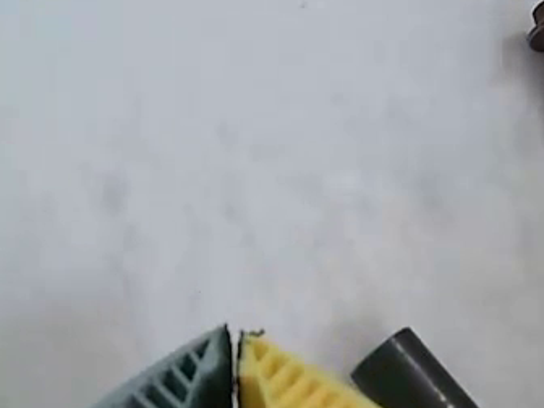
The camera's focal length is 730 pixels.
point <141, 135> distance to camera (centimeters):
19
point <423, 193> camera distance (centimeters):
18
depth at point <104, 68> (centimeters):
19
